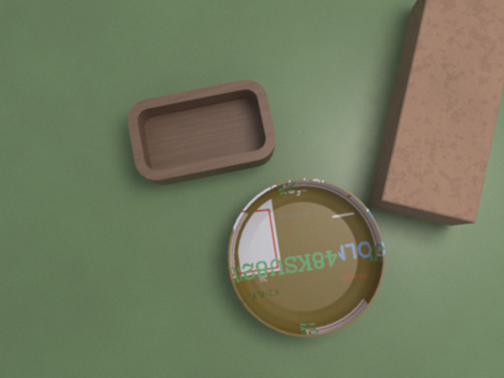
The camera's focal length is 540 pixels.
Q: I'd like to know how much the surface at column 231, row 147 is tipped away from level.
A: 0°
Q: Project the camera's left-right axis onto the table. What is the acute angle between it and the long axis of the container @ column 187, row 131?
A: 11°
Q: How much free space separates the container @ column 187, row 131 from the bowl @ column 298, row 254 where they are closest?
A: 1.7 cm
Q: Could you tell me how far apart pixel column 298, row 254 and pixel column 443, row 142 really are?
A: 11.1 cm
